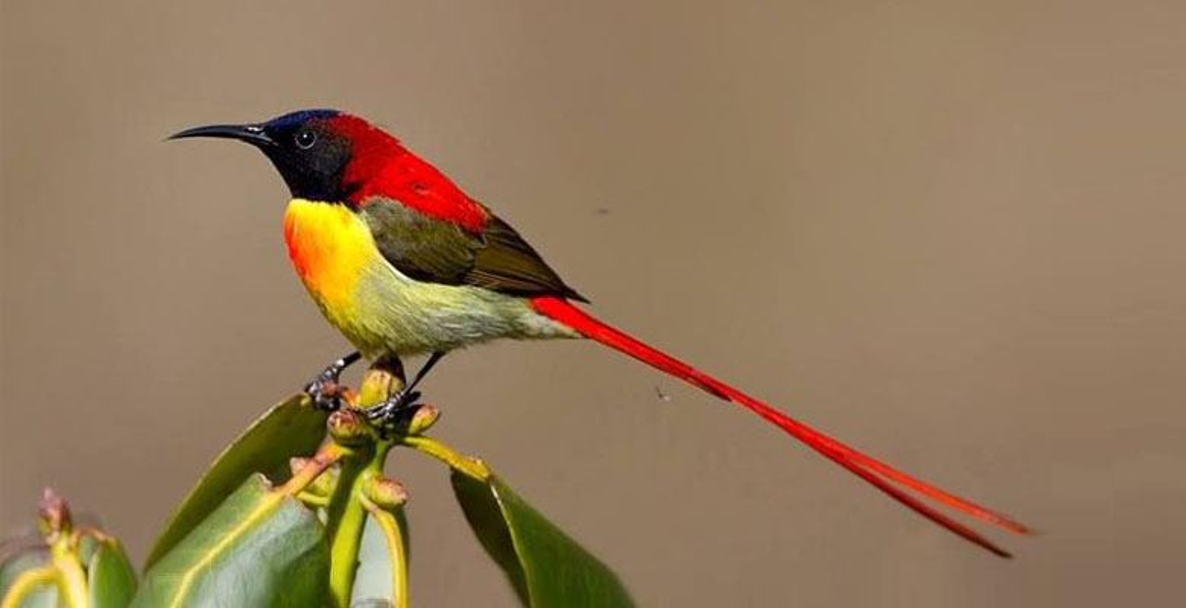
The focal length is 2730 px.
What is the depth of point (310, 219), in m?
0.496
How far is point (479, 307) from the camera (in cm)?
51.1
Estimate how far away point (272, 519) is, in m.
0.384
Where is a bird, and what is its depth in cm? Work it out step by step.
Pixel: (469, 280)
Endpoints: (177, 134), (1004, 554)
Apparent span = √((1004 − 177)² + (554 − 134)²) = 928 px
Physical span ≈ 17.0 cm
Depth = focal length × physical span ÷ apparent span = 2730 × 17.0 ÷ 928 = 50.0 cm
